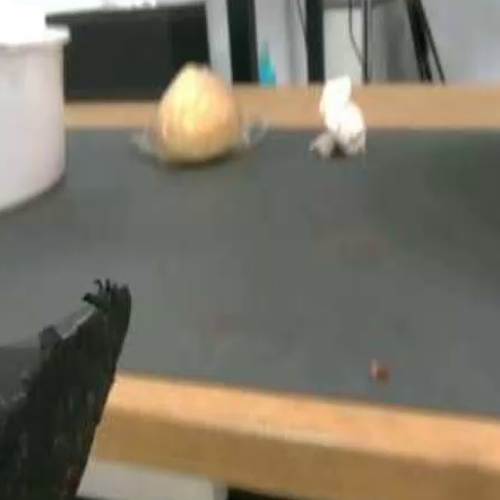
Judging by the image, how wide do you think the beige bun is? My estimate is 7.3 cm.
